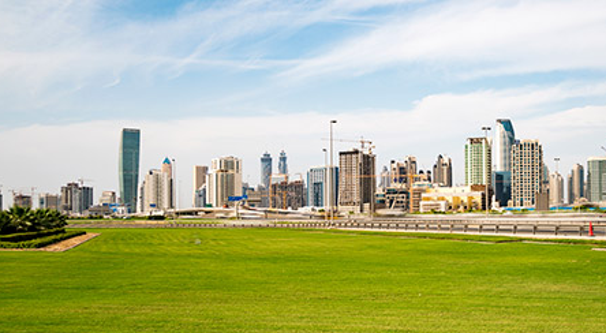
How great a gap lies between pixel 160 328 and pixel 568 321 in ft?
26.7

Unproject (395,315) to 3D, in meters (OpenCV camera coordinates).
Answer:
(2.02, 3.25, 13.39)

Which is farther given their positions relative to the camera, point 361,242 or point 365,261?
point 361,242

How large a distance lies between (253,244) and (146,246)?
6565mm

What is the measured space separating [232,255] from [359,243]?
39.1 ft

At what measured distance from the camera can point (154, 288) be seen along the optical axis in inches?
752

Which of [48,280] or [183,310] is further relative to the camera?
[48,280]

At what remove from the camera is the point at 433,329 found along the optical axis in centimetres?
1172

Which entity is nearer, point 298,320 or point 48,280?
point 298,320

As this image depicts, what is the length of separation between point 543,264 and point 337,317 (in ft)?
50.1

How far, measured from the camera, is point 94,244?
43.6m

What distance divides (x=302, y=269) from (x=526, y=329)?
14.1 metres

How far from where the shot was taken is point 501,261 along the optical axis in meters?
27.2

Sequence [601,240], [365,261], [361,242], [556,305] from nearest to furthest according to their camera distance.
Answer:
[556,305] → [365,261] → [601,240] → [361,242]

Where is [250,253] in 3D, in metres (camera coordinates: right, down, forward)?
(-2.72, 4.70, 34.57)

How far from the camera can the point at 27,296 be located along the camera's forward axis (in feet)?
57.3

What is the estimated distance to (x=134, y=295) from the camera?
17.5 metres

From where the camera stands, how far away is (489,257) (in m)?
29.4

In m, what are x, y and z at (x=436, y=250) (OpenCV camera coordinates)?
(7.63, 4.84, 34.87)

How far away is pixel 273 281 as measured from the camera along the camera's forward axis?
2058 centimetres

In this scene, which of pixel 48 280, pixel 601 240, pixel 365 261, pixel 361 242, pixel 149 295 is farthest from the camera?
pixel 361 242

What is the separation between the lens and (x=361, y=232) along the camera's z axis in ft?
193

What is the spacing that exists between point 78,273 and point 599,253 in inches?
922
